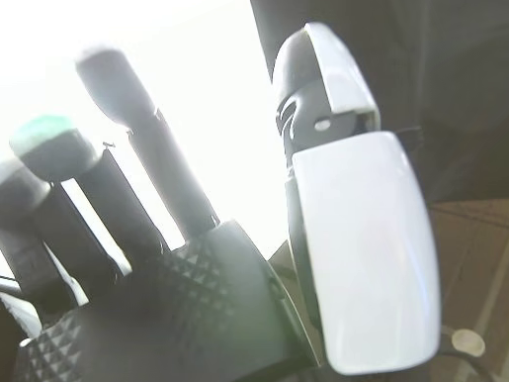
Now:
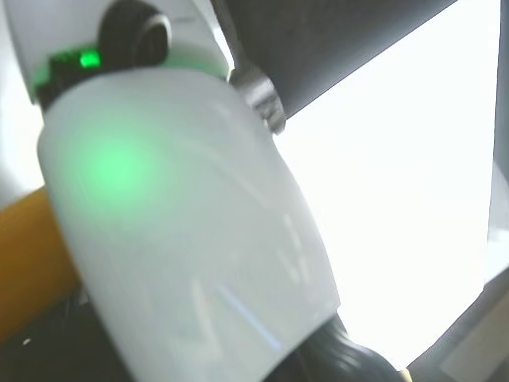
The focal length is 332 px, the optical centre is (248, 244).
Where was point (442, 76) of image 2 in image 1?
[195, 2]
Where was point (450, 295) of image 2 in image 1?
[264, 220]
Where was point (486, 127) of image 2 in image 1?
[255, 58]
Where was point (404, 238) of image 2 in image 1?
[198, 159]
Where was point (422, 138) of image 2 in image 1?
[189, 59]
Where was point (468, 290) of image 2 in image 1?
[282, 217]
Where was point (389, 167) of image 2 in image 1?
[161, 84]
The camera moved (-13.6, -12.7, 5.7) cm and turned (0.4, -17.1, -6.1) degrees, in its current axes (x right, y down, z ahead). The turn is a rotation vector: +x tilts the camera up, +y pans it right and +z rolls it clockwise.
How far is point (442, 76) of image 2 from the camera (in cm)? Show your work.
Same point in image 1: (195, 2)
Lens distortion: too large to triangulate
Estimated depth ~ 37.6 cm
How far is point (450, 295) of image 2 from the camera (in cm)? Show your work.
Same point in image 1: (264, 220)
Lens distortion: too large to triangulate
Estimated depth ~ 60.8 cm
